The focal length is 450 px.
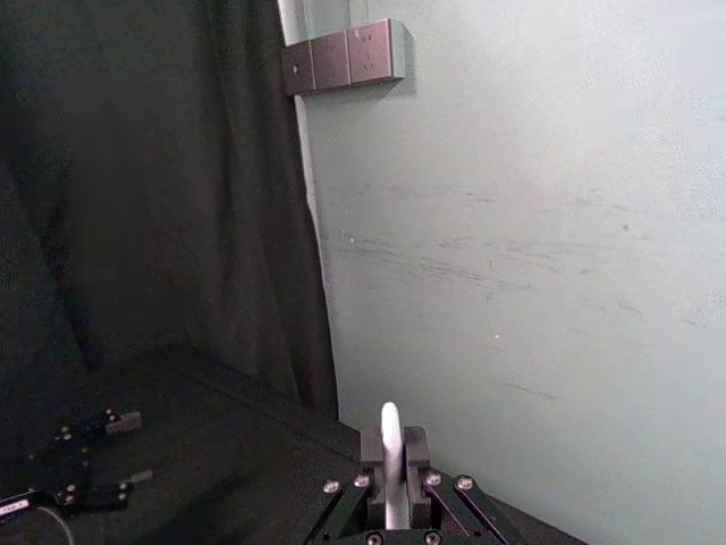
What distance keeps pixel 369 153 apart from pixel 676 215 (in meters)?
0.50

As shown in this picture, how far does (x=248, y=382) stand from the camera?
77.4 cm

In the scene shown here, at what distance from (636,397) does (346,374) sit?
2.015ft

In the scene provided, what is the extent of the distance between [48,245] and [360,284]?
579 millimetres

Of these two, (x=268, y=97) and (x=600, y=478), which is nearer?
(x=600, y=478)

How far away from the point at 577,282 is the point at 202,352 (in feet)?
2.32

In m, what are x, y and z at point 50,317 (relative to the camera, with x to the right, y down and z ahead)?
(-0.558, 0.079, 0.791)

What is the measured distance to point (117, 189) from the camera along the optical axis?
0.81 m

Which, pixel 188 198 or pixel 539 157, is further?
pixel 188 198

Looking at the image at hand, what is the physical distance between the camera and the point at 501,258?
2.415 ft

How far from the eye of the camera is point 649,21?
0.53 meters

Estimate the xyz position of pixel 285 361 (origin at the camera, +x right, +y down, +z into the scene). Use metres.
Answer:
(-0.182, 0.210, 1.058)

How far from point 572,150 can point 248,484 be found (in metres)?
0.62

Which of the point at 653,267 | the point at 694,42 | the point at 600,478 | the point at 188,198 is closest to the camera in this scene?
the point at 694,42

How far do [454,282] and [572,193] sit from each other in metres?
0.25

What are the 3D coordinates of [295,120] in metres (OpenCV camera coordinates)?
(-0.138, -0.315, 0.922)

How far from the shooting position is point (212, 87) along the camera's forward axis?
33.28 inches

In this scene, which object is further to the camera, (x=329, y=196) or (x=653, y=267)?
(x=329, y=196)

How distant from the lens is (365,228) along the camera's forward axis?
90.9 centimetres

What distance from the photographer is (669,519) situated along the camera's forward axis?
0.69 meters

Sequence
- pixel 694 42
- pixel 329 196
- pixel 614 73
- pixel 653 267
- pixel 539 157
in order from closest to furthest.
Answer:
pixel 694 42 → pixel 614 73 → pixel 653 267 → pixel 539 157 → pixel 329 196

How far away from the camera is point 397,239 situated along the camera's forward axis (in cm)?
86.4

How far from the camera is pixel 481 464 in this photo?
2.925 feet
